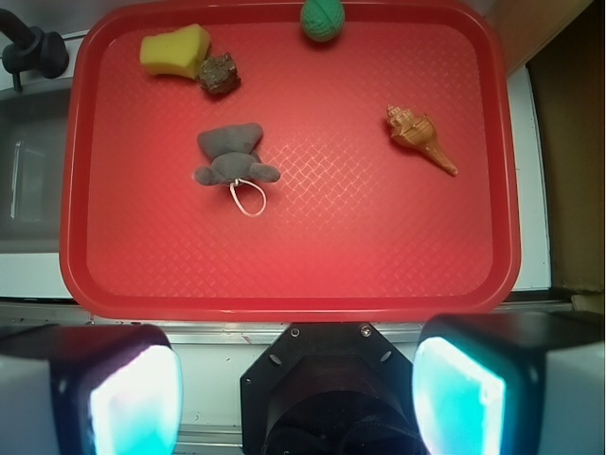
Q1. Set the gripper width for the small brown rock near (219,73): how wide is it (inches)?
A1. 1.6

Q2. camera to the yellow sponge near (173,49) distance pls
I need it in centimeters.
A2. 29.2

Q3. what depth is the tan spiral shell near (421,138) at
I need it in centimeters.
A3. 28.5

